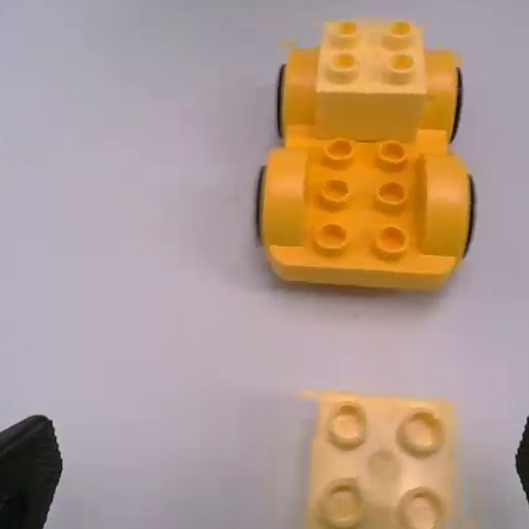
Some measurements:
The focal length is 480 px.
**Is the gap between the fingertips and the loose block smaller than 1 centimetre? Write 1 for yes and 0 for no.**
0

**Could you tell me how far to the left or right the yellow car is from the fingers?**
2.0 centimetres to the right

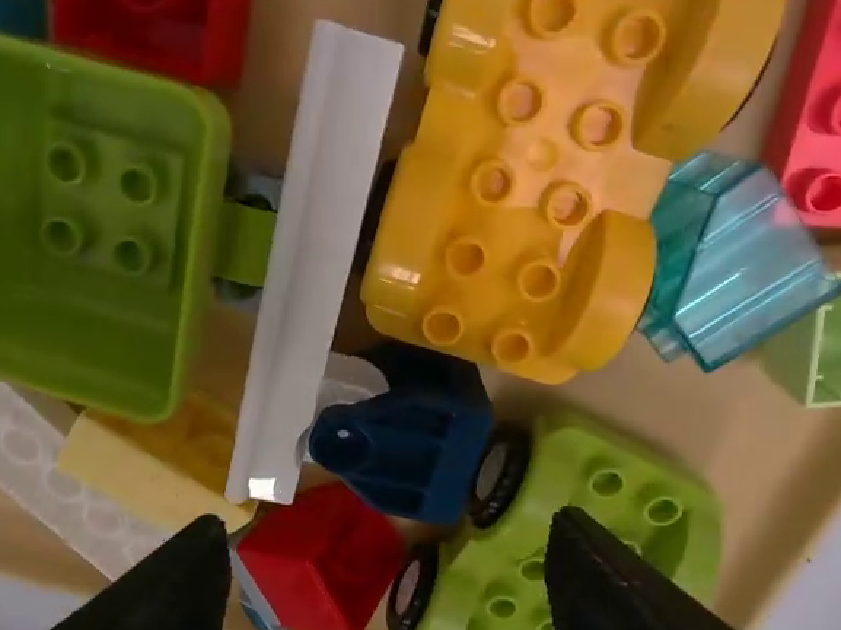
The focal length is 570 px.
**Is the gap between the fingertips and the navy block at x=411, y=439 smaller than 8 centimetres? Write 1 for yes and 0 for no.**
1

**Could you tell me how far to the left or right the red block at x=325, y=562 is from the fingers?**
1.8 centimetres to the left

